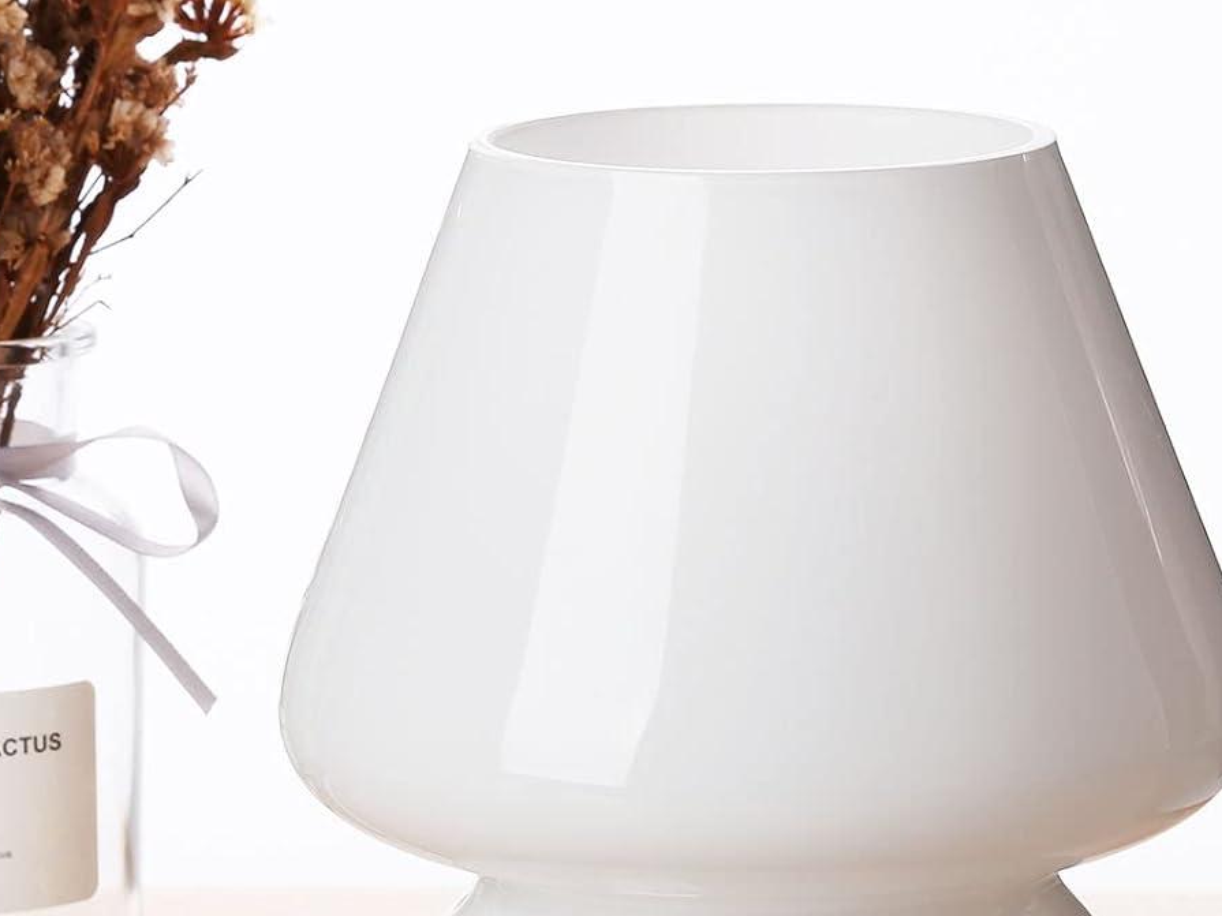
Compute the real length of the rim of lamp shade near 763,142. 9.3 cm
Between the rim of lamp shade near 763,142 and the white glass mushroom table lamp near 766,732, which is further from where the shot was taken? The rim of lamp shade
